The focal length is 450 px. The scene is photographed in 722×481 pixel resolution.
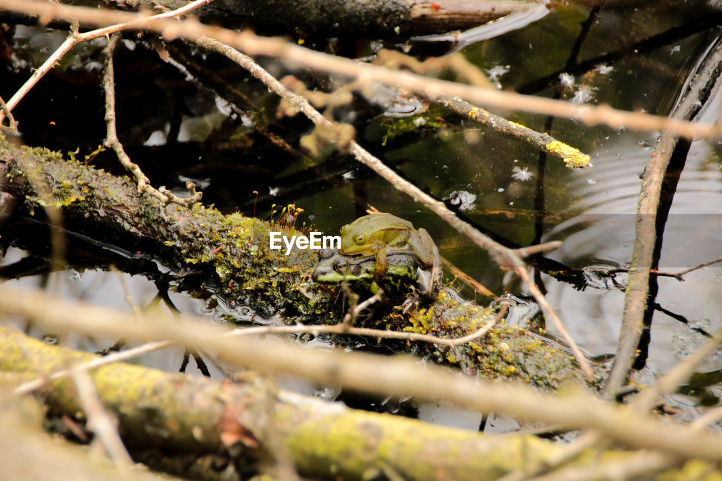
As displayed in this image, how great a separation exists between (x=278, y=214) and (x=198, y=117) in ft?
5.93

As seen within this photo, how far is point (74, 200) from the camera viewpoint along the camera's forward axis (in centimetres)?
404

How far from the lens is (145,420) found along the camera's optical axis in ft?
6.90

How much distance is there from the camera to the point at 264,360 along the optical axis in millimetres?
1200

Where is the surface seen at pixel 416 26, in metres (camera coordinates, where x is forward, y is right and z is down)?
(5.78, 0.72, -2.77)

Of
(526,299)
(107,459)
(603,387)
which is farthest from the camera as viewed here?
(526,299)

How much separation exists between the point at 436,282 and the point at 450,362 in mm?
592

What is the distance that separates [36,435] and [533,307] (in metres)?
3.30

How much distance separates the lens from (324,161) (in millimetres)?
4902

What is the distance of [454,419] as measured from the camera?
3.00 m

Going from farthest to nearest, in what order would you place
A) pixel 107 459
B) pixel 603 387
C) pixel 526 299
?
pixel 526 299
pixel 603 387
pixel 107 459

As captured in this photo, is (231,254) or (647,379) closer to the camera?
(647,379)

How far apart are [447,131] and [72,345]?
13.4 ft

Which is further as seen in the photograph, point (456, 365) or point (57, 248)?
point (57, 248)

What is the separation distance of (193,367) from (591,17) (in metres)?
6.09

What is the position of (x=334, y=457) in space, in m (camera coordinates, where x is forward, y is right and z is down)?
(1.94, -0.11, 0.94)

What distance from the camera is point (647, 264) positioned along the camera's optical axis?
3334mm

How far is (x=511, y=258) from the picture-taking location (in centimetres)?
232

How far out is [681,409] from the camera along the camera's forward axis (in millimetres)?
2824

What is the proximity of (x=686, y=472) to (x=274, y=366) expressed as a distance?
1.72 meters

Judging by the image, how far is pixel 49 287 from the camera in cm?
388

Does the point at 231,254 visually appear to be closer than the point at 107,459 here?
No

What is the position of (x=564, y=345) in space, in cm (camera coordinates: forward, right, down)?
(332, 151, 78)
